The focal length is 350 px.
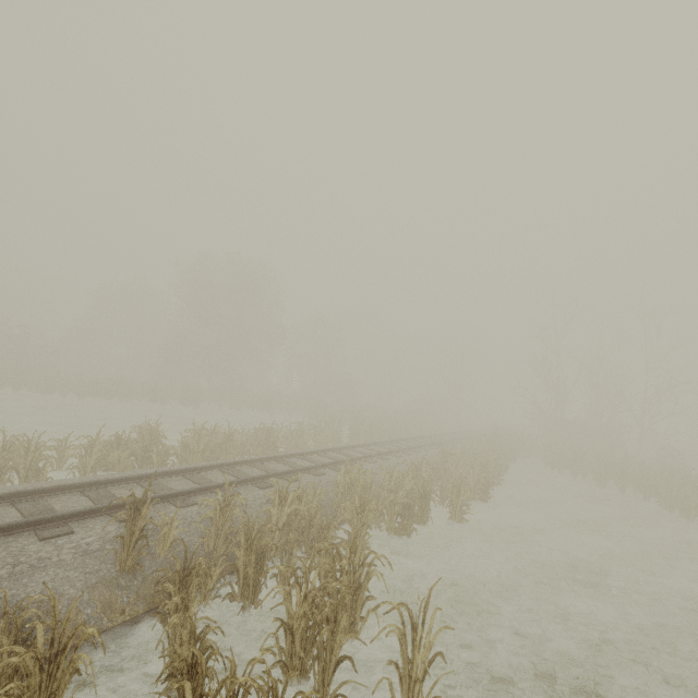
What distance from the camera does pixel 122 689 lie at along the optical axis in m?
4.64

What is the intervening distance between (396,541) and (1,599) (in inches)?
337

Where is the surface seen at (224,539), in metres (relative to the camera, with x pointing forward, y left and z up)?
(7.14, 2.56, -3.89)

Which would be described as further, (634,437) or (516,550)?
(634,437)

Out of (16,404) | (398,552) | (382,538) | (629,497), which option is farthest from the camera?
(16,404)

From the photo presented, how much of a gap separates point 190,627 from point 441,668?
13.5 ft

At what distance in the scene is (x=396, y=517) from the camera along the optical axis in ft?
32.2

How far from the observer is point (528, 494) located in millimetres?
17297

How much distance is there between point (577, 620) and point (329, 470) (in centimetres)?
787

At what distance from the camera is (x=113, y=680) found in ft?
15.6

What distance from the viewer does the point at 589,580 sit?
372 inches

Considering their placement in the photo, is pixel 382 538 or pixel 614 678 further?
pixel 382 538

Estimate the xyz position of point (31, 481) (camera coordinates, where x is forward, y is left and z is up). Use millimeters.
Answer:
(9406, 8569, -3571)

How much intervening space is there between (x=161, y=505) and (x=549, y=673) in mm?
8164

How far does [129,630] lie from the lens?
5.27 meters

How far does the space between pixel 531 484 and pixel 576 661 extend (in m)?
14.4

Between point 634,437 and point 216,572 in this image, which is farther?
point 634,437

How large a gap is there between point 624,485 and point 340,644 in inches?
832

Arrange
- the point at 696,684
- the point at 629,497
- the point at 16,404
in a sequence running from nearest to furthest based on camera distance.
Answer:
the point at 696,684
the point at 629,497
the point at 16,404
